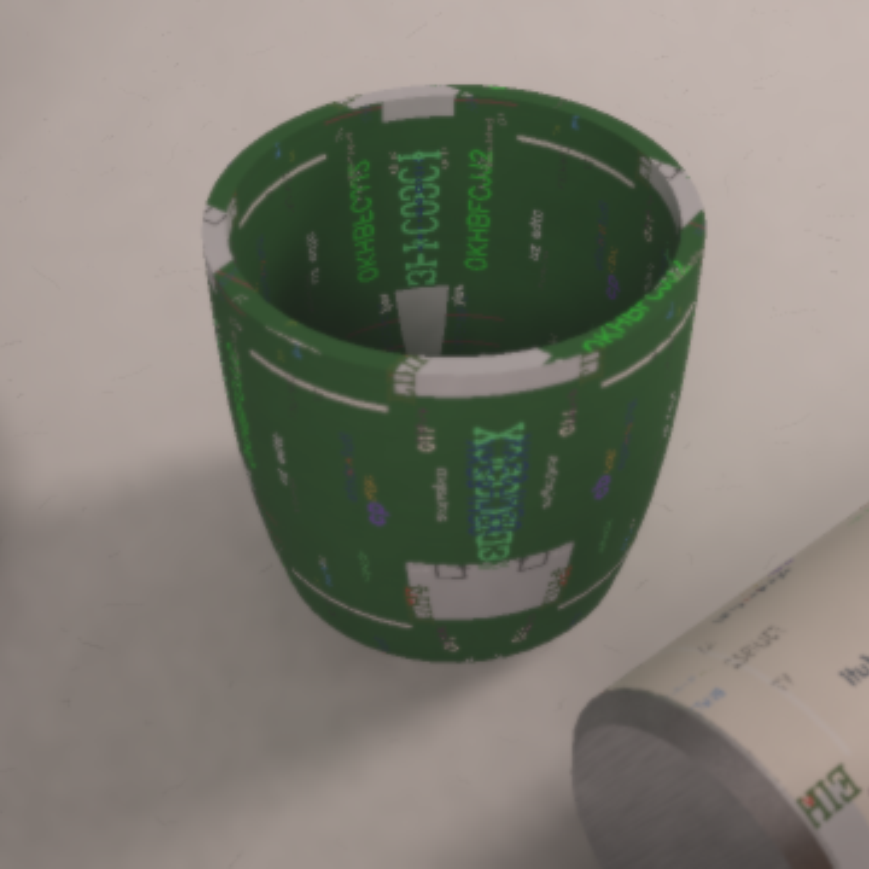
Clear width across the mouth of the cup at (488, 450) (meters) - 0.089 metres
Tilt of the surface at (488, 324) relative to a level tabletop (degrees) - 83 degrees
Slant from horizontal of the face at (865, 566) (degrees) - 21 degrees
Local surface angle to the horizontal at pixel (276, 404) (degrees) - 89 degrees
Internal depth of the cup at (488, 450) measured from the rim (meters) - 0.087 metres
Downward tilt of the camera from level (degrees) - 43 degrees
